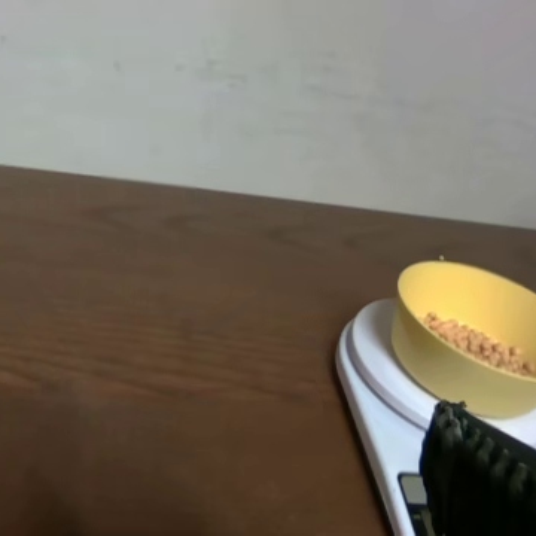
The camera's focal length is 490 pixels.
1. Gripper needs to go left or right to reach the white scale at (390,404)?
right
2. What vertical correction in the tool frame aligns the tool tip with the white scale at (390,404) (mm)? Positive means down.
138
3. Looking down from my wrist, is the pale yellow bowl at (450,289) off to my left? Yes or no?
No
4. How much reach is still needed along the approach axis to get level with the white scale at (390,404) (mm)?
165
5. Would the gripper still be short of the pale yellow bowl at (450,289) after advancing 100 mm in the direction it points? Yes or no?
Yes
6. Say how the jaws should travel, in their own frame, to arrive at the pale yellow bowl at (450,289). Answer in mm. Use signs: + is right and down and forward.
(188, 101, 248)
